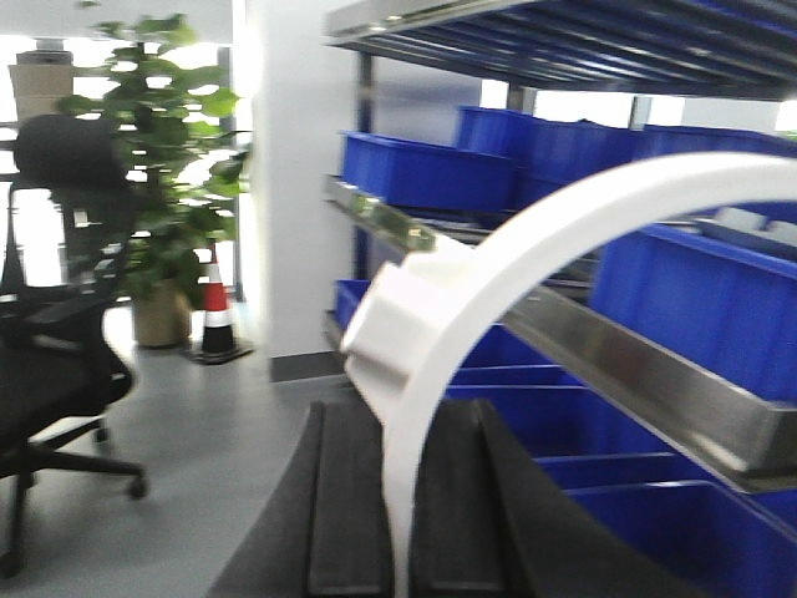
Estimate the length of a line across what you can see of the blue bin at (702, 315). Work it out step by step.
True size ≈ 14.9 cm
Edges: (690, 358), (723, 242)
Size in the image = √((723 − 690)² + (358 − 242)²) = 121 px
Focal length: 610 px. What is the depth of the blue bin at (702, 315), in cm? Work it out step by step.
Depth = focal length × true size ÷ size in the image = 610 × 14.9 ÷ 121 = 75.1 cm
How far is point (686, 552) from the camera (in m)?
1.190
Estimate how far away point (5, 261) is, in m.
1.836
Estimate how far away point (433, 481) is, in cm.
9.1
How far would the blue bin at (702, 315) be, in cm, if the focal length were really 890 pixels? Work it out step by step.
Depth = focal length × true size ÷ size in the image = 890 × 14.9 ÷ 121 = 109.6 cm
